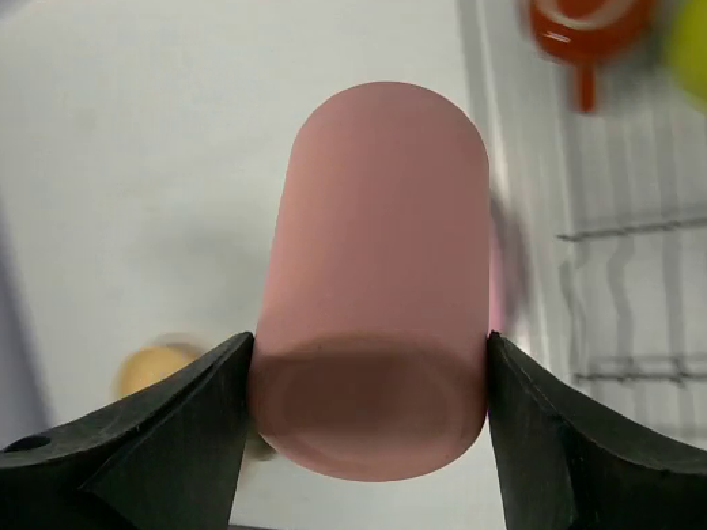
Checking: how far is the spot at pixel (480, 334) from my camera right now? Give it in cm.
Around 13.4 cm.
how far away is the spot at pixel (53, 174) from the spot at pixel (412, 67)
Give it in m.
Approximately 0.523 m.
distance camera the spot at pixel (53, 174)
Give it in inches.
It's about 28.7 in away.
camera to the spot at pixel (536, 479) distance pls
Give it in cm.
Roughly 9.1 cm from the viewpoint.
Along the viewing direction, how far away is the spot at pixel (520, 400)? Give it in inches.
The depth is 4.1 in.
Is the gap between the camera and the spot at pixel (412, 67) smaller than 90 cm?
yes
